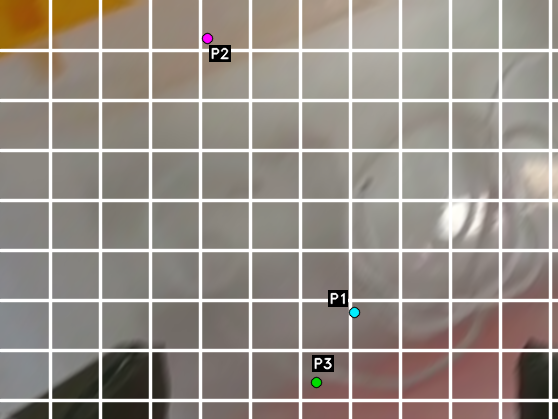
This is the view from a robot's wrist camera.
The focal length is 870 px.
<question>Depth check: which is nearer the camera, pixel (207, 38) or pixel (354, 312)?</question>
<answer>Pixel (207, 38), I think.</answer>
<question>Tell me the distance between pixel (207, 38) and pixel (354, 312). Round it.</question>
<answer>Estimated: 11 centimeters.</answer>
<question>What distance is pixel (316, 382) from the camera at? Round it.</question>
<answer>26 centimeters.</answer>
